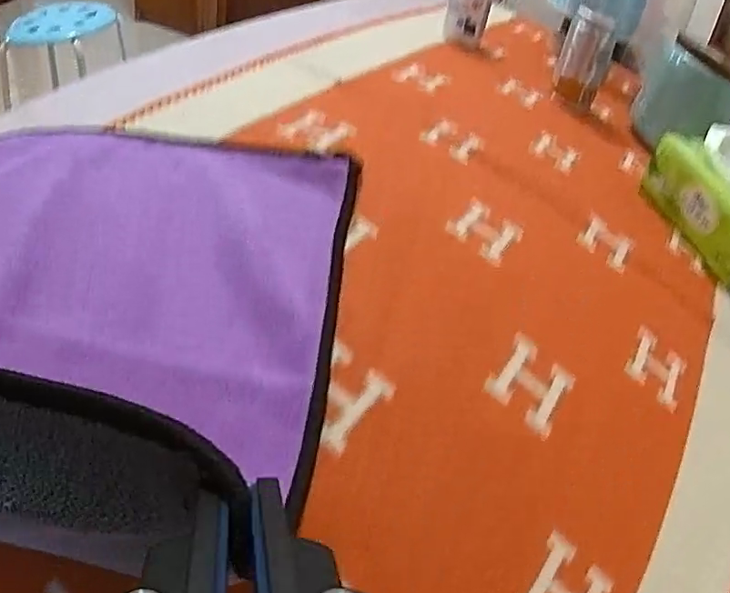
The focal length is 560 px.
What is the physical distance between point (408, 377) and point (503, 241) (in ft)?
0.468

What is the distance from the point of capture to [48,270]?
26.6 cm

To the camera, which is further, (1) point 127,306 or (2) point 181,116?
(2) point 181,116

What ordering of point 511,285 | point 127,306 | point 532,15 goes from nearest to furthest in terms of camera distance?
1. point 127,306
2. point 511,285
3. point 532,15

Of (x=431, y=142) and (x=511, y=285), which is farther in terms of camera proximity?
(x=431, y=142)

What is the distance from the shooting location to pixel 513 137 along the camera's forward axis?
48.4 centimetres

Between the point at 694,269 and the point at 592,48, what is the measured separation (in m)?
0.257

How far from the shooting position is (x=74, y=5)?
126.5 cm

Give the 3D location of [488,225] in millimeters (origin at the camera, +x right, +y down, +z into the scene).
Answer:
(87, -50, 381)

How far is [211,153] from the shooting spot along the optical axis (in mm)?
361

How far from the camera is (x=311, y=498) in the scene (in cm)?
22.3

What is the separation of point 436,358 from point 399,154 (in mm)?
190

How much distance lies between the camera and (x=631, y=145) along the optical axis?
55.3 centimetres

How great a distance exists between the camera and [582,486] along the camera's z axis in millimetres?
258

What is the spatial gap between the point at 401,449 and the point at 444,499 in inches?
1.21

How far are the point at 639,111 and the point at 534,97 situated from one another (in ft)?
0.437

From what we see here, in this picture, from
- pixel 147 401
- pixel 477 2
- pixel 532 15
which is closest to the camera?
pixel 147 401

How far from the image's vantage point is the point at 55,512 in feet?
0.368

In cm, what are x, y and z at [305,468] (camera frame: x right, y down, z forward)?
(-2.4, 7.3, 22.8)

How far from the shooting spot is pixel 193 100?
0.420 meters

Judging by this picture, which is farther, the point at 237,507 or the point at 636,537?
the point at 636,537

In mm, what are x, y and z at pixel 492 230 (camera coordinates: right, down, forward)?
(89, -46, 377)

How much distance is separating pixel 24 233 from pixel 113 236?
5.6cm
